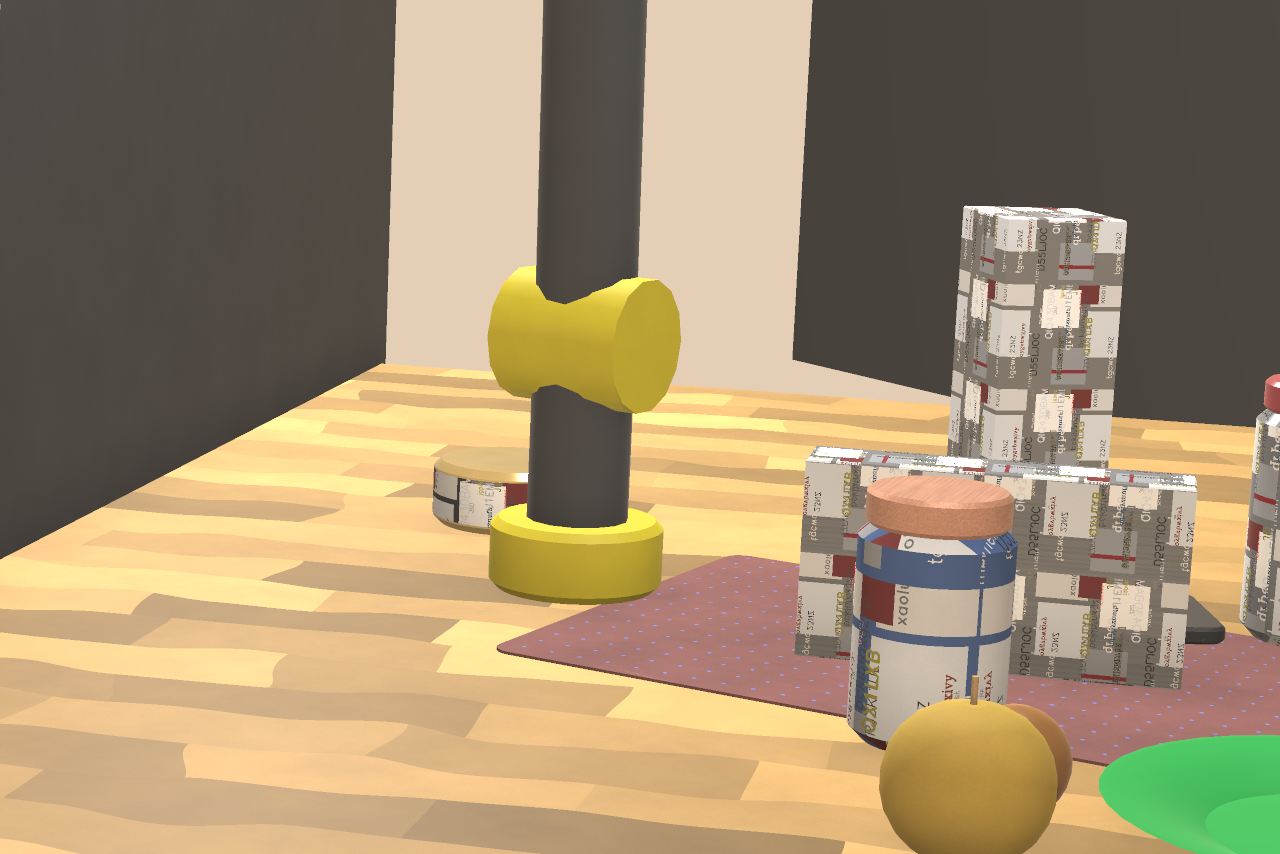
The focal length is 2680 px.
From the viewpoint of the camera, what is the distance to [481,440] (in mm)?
1731

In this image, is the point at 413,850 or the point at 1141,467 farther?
the point at 1141,467

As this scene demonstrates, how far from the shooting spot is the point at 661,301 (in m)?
1.304

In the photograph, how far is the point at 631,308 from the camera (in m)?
1.280

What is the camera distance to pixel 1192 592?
4.567 feet

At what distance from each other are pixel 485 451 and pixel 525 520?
19.0 centimetres

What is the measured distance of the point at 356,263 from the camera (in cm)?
194.3

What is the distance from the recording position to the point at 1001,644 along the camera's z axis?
3.517ft

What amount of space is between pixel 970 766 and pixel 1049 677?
29.1cm

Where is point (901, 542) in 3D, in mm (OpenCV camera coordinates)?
(103, 46, 1059)

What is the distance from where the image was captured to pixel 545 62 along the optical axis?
4.198 ft

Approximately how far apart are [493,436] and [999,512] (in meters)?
0.727

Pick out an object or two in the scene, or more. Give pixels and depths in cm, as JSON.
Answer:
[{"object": "jar", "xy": [929, 599], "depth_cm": 105.6}]

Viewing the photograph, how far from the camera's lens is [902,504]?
3.468 ft

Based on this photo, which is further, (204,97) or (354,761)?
(204,97)

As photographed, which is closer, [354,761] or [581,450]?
[354,761]

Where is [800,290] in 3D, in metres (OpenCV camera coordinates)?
(0.415, -0.353, 6.928)

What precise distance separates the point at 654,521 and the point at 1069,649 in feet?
0.765
